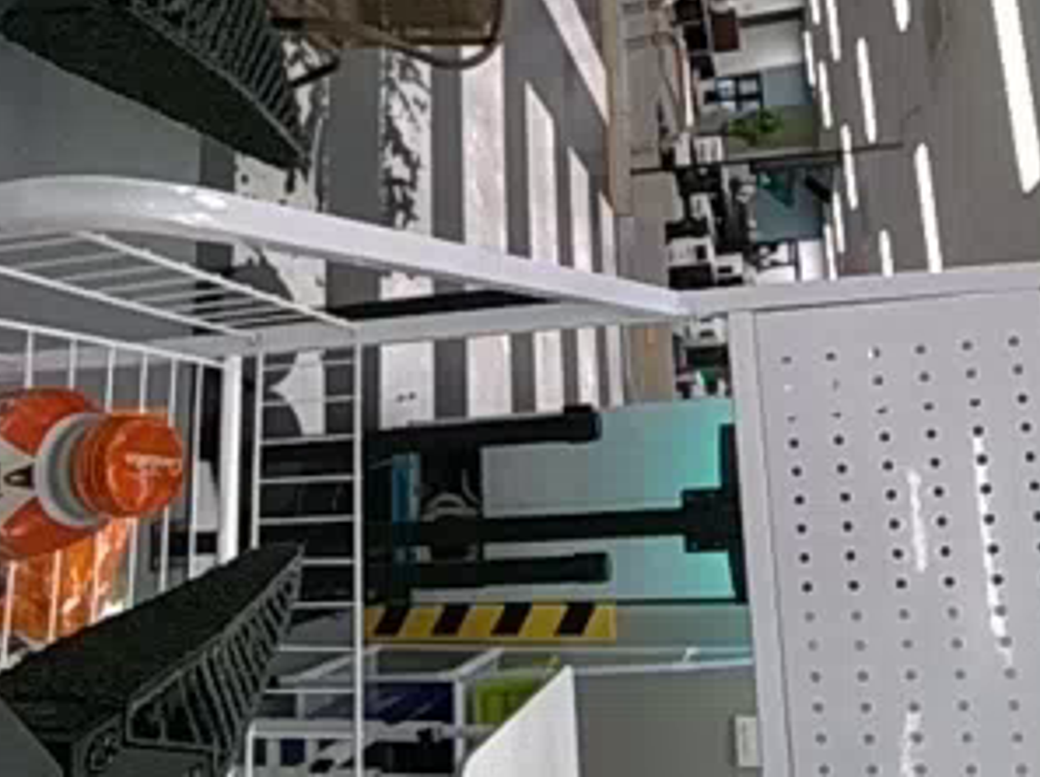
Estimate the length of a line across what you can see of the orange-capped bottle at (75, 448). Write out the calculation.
Physical span ≈ 5.6 cm
Endpoints: (75, 393), (75, 540)
Span in pixels = 540 - 393 = 147 px
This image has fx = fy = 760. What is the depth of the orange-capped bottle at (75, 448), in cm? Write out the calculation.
Distance from the camera = focal length × physical span / span in pixels = 760 × 5.6 / 147 = 29.0 cm
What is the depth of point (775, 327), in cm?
45.0
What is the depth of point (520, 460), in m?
2.259
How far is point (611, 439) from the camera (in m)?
2.212
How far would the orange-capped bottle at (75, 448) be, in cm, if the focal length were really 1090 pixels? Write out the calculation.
Distance from the camera = focal length × physical span / span in pixels = 1090 × 5.6 / 147 = 41.5 cm
